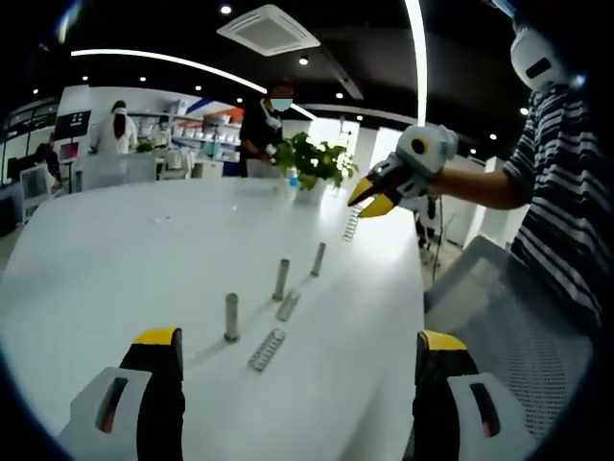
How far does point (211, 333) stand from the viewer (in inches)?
7.18

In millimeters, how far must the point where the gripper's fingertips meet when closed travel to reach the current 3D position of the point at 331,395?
93

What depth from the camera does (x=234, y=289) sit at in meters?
0.263

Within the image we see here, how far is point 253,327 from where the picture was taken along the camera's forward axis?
0.210 metres

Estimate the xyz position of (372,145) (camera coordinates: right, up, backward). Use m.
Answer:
(1.760, 2.352, -4.561)

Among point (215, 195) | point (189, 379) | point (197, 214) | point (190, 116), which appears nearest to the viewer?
point (189, 379)

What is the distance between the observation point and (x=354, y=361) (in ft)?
0.614

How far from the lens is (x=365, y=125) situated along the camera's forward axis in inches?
179.78

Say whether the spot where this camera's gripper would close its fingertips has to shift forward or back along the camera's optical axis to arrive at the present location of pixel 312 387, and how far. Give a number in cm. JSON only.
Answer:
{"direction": "forward", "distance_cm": 3.5}

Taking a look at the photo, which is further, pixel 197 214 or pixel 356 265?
pixel 197 214

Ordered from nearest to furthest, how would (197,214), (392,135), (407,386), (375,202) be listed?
(407,386), (375,202), (197,214), (392,135)

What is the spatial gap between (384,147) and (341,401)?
206.82 inches

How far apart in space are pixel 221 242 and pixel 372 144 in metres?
5.180

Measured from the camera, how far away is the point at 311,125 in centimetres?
531.1

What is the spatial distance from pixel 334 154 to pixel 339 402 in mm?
894

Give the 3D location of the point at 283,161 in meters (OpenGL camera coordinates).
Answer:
(-0.096, 0.369, -0.930)

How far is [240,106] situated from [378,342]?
5733 mm

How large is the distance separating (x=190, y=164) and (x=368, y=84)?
364.1 cm

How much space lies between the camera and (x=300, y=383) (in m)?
0.153

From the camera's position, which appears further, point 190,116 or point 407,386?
point 190,116

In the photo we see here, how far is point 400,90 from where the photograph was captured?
2908 mm

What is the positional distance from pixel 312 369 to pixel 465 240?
16.894ft

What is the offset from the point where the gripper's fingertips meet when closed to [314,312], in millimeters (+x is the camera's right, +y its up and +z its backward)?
(11, -40, -140)

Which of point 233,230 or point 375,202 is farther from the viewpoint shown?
point 233,230

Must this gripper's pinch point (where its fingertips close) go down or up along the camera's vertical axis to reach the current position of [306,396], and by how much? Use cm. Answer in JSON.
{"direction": "down", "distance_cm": 8.1}

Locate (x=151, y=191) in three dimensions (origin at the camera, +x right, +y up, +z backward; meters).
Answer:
(-0.618, 0.189, -0.639)

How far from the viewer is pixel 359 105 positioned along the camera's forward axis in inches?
156.34
